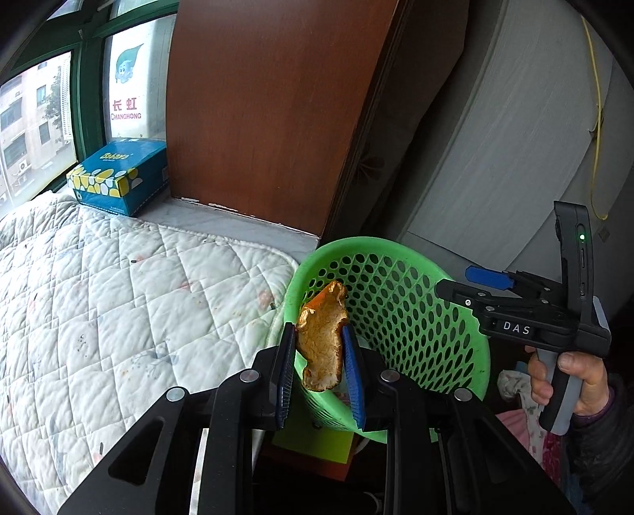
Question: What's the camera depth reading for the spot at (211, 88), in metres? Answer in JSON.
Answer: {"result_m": 0.244}

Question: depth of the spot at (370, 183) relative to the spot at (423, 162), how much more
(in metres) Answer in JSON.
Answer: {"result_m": 0.093}

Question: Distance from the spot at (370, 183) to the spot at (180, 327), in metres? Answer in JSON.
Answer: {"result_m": 0.575}

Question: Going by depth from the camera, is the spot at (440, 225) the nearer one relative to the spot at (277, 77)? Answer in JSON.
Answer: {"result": false}

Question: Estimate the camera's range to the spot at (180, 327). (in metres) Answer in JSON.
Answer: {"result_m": 0.241}

